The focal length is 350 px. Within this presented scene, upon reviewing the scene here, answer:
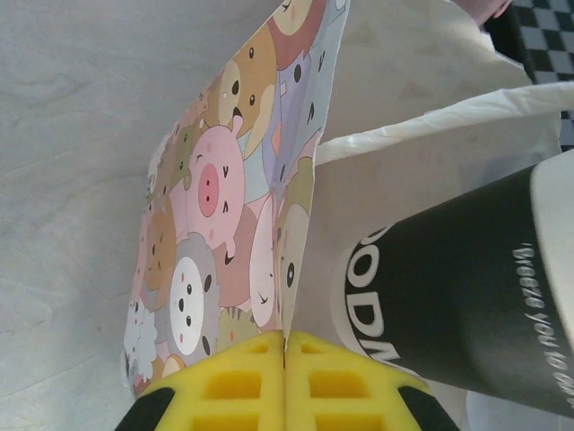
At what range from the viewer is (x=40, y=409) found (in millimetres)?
300

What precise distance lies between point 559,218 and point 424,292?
5.0 centimetres

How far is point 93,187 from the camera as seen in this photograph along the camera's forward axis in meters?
0.360

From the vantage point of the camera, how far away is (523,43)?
0.528 m

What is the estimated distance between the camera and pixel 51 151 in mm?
359

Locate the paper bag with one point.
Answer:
(225, 206)

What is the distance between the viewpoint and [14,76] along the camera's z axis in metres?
0.369

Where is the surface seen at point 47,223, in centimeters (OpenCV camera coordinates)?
(-22.9, 0.6, 34.0)

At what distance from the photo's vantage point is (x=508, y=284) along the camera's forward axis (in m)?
0.101

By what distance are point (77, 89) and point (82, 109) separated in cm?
2.6

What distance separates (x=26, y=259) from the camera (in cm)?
32.8

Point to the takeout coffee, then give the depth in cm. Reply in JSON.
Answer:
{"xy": [466, 297], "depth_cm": 11.3}

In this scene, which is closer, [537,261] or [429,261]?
[537,261]

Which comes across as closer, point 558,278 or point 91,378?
point 558,278

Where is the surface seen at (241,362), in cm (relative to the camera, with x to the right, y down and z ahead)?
(-0.8, 3.0, 7.2)

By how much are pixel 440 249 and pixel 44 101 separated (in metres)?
0.416

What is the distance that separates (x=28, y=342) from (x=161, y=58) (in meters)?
0.330

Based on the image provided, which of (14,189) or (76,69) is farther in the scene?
(76,69)

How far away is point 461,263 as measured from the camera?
11.6 cm
